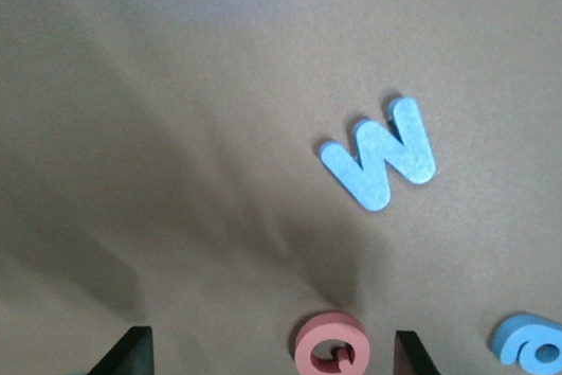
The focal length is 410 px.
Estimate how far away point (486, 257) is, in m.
0.171
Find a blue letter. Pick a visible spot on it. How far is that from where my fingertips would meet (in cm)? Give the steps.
Where the fingertips would meet: at (275, 350), depth: about 16.4 cm
Blue letter: at (406, 153), depth: about 14.8 cm
Forward = object depth - fingertip depth = 14.8 - 16.4 = -1.6 cm
Right of the fingertips: about 4.9 cm
Down from the fingertips: about -7.7 cm
Total distance = sqrt(forward^2 + right^2 + down^2) = sqrt((-1.6)^2 + 4.9^2 + (-7.7)^2) = 9.3 cm
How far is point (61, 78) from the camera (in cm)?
14.2
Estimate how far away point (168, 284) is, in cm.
16.7
